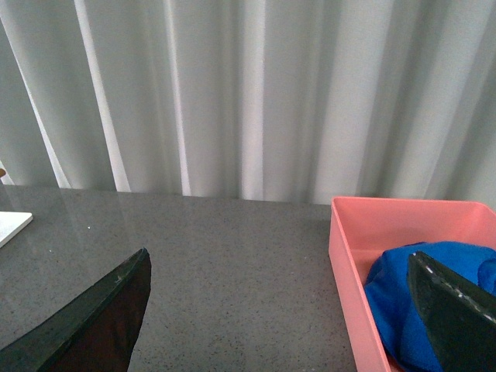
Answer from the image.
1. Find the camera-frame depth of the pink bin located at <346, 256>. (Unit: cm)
37.6 centimetres
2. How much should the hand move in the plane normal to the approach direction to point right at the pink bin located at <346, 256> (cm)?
right: 11.1 centimetres, down: 18.8 centimetres
